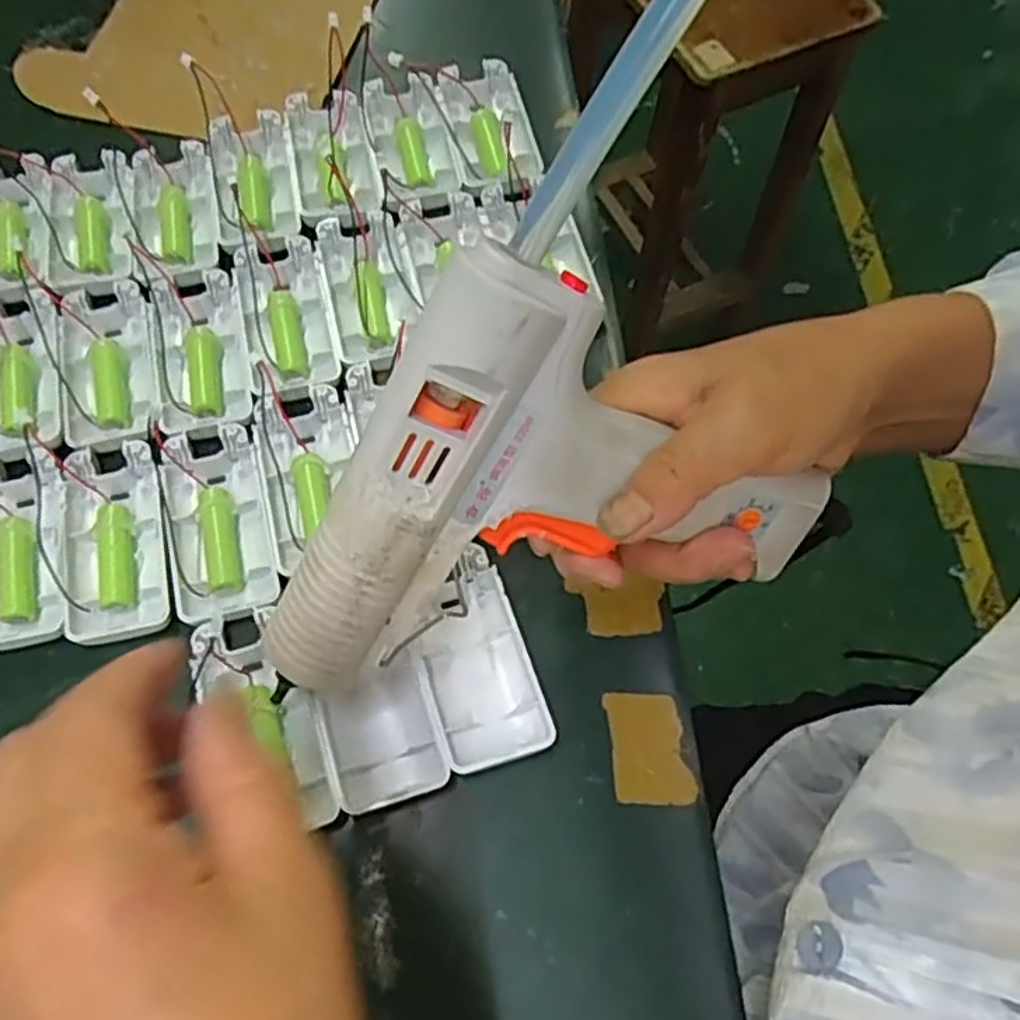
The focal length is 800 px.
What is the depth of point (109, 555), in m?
0.356
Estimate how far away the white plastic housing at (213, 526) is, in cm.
36.6
